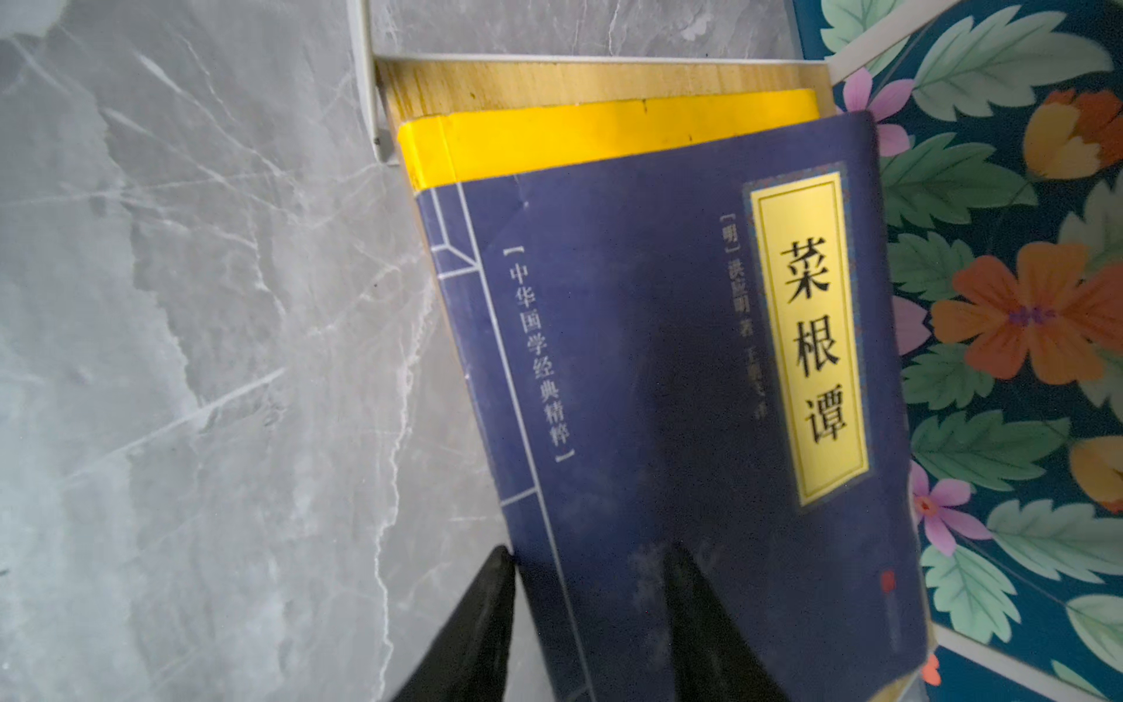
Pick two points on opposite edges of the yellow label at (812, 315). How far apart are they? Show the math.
True size ≈ 9.2 cm
Endpoints: (794, 181), (836, 488)
Size in pixels = √((836 − 794)² + (488 − 181)²) = 310 px
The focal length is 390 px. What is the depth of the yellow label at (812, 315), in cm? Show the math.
Depth = focal length × true size / size in pixels = 390 × 9.2 / 310 = 11.6 cm
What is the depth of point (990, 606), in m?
0.261
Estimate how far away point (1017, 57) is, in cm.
19.2
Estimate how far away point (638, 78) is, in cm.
13.7
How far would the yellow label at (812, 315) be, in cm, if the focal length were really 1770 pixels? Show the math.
Depth = focal length × true size / size in pixels = 1770 × 9.2 / 310 = 52.5 cm
